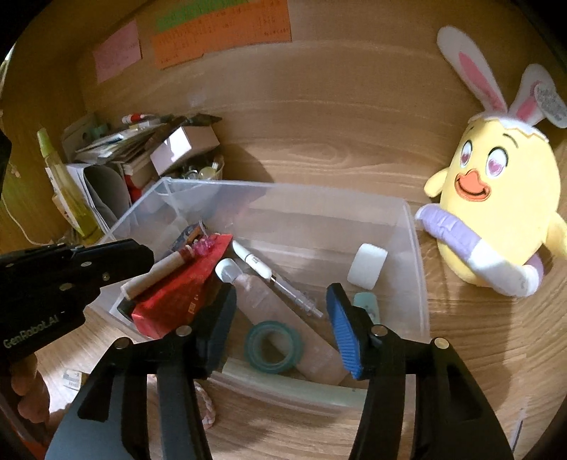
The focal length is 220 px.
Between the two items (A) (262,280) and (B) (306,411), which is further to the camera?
(A) (262,280)

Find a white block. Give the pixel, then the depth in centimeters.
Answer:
(367, 265), 17.0 centimeters

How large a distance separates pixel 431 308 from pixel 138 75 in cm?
51.0

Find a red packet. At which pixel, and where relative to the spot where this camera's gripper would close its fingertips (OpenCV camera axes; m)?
(177,297), offset (-0.088, 0.017, 0.039)

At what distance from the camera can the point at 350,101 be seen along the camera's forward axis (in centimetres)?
21.2

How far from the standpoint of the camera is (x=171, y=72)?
0.226 metres

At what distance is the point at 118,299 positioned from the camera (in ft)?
0.557

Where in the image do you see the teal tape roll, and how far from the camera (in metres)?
(252, 349), 0.143 metres

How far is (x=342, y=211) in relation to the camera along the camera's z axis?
0.188 meters

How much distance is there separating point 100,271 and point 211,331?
7.5 centimetres

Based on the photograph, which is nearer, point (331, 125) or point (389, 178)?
point (331, 125)

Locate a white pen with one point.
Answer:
(269, 276)

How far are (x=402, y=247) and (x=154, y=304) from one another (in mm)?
211

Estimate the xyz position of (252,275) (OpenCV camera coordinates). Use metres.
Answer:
(-0.023, 0.034, 0.187)

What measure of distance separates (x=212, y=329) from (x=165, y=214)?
199 millimetres

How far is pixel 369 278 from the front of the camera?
0.555 ft

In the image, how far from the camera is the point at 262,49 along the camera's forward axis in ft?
0.624

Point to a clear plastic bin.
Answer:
[408,219]

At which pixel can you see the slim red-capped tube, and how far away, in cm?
[160,272], 18.0 cm

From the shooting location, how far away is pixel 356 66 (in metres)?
0.180

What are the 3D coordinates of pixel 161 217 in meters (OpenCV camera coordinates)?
(-0.137, -0.021, 0.226)

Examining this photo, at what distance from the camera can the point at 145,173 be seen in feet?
0.853

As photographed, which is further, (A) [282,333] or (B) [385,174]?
(B) [385,174]
